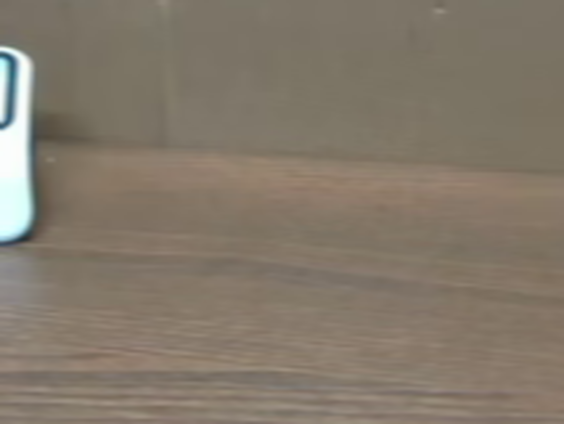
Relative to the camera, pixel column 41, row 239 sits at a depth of 52.8 cm.
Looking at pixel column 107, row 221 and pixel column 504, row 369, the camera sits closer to pixel column 504, row 369.
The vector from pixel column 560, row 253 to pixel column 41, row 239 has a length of 31.7 cm.
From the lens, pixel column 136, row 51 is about 62.9 cm away.
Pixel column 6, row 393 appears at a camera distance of 39.6 cm.
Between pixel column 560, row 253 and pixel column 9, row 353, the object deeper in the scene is pixel column 560, row 253.
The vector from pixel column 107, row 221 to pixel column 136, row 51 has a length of 14.7 cm.
